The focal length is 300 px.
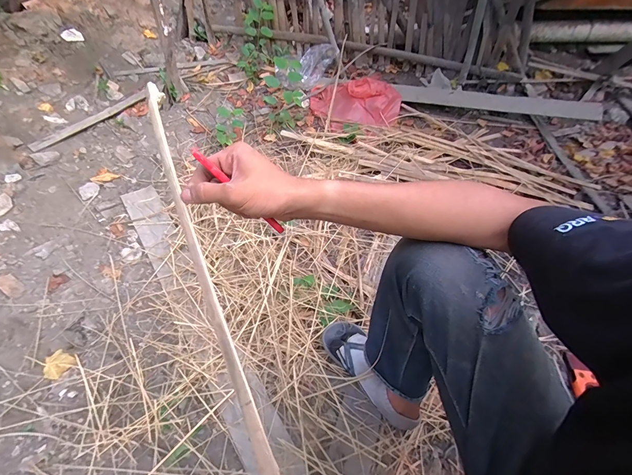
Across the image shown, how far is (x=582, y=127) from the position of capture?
1233mm

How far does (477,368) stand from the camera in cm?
35.7

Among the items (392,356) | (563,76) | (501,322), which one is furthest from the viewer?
(563,76)

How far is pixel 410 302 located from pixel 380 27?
1.41 metres

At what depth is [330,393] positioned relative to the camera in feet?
2.37

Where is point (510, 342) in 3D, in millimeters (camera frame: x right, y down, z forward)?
(226, 121, 351)

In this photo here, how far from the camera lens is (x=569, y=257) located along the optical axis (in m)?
0.26

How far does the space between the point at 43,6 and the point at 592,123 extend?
2.27 metres

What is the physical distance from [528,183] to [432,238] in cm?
96.9

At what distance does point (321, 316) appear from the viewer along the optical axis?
0.83m

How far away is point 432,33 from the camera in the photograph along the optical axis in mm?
1258

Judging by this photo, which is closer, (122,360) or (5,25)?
(122,360)

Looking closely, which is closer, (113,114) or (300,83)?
(113,114)

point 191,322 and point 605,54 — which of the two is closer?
point 191,322

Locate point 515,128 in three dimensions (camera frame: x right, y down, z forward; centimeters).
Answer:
(84.4, -46.4, 127.0)

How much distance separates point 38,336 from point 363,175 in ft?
3.33

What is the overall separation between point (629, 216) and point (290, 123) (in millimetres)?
1254

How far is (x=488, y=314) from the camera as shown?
344 mm

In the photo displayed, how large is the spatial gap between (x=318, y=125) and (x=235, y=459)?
45.74 inches

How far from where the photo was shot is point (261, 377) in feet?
2.47

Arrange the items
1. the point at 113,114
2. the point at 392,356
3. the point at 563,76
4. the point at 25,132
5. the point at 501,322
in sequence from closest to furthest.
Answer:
the point at 501,322 → the point at 392,356 → the point at 25,132 → the point at 113,114 → the point at 563,76

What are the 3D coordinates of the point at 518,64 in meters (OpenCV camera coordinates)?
(0.879, -0.750, 1.295)

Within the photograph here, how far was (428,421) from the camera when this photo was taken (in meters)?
0.71
